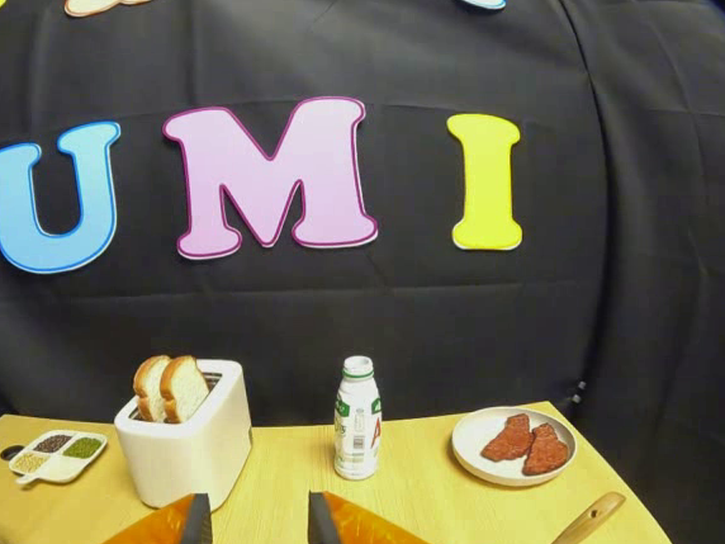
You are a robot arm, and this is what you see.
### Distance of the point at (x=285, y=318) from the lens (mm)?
approximately 743 mm

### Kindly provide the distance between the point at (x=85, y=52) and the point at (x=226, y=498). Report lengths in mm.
approximately 942 mm

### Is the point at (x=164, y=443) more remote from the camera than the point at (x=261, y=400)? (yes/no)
no

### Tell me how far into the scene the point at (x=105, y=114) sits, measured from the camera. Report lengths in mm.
approximately 599 mm

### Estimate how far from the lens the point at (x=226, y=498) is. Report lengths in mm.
approximately 446 mm

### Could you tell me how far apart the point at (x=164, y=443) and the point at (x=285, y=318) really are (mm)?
approximately 390 mm

